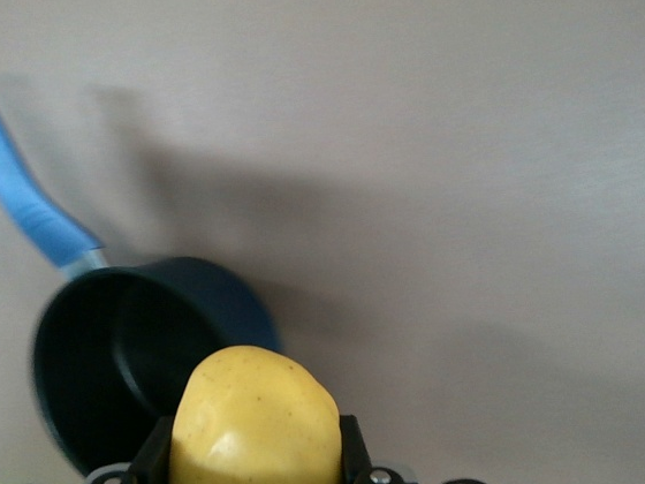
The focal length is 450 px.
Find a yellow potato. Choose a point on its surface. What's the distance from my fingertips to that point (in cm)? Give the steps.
Where the fingertips would meet: pixel (258, 436), depth ~ 16.4 cm
Yellow potato: pixel (255, 456), depth ~ 11.9 cm
Ahead = object depth - fingertip depth = 11.9 - 16.4 = -4.5 cm
Right of the fingertips ~ 0.2 cm
Down from the fingertips ~ -1.1 cm
Total distance = sqrt(ahead**2 + right**2 + down**2) = sqrt((-4.5)**2 + 0.2**2 + (-1.1)**2) = 4.6 cm
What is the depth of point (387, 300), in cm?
30.4
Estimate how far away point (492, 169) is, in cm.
26.7
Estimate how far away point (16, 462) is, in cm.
46.6
